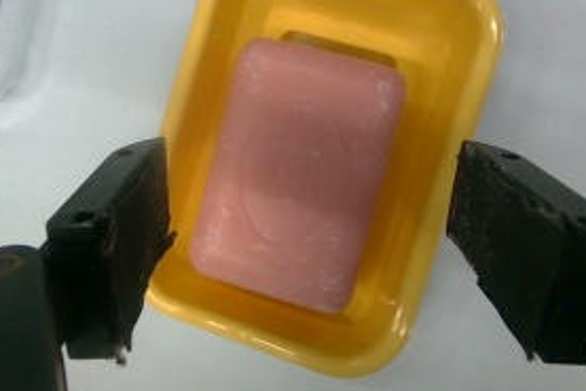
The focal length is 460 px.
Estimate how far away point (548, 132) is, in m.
0.16
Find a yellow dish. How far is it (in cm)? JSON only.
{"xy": [451, 15], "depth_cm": 14.3}
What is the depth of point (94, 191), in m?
0.08
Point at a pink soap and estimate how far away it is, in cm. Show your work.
Location: (301, 172)
Edges: (263, 295), (328, 52)
Span in pixels = sqrt((328 - 263)**2 + (295 - 52)**2) = 252 px
Real span ~ 7.6 cm
Distance from the camera = focal length * real span / span in pixels = 460 * 7.6 / 252 = 13.9 cm
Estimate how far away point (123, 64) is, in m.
0.19
